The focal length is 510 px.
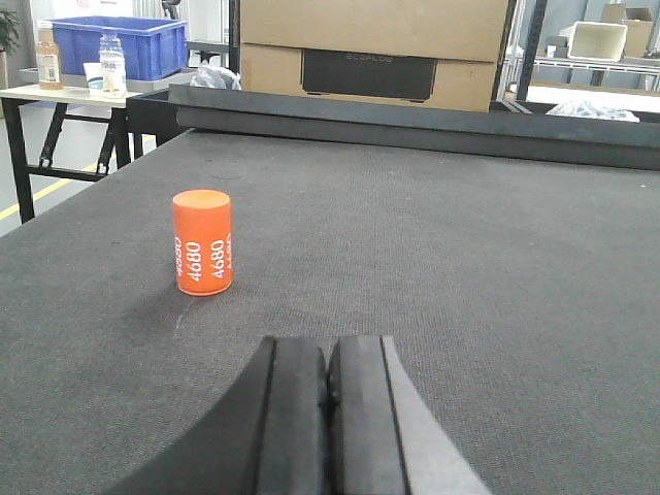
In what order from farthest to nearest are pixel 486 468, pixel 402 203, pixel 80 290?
pixel 402 203 → pixel 80 290 → pixel 486 468

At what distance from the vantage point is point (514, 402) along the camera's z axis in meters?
0.327

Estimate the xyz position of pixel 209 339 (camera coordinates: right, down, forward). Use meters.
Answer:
(-0.080, 0.080, 0.367)

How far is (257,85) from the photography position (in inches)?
37.04

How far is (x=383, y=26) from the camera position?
88.5 cm

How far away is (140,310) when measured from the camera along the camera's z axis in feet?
1.303

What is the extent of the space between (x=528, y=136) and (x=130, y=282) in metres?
0.745

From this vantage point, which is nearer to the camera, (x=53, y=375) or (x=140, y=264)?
(x=53, y=375)

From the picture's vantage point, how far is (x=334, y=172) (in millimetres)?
774

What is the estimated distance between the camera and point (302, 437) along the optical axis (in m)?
0.079

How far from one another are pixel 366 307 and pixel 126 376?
0.188m

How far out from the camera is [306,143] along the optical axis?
92.9 cm

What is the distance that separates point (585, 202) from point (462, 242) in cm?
27.3

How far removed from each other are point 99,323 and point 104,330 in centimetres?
1.2

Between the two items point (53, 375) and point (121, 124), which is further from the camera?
point (121, 124)

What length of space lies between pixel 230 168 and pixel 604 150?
0.657 m

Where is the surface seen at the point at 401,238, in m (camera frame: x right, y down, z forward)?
(0.088, 0.012, 0.557)

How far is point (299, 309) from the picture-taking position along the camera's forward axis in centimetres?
41.1

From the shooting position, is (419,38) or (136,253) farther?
(419,38)

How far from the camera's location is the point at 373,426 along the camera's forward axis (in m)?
0.083

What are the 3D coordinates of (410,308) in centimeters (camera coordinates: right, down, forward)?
(7.5, 6.7, 42.4)

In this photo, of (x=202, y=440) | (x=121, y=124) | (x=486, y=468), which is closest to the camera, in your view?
(x=202, y=440)

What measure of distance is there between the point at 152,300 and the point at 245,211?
0.215 meters
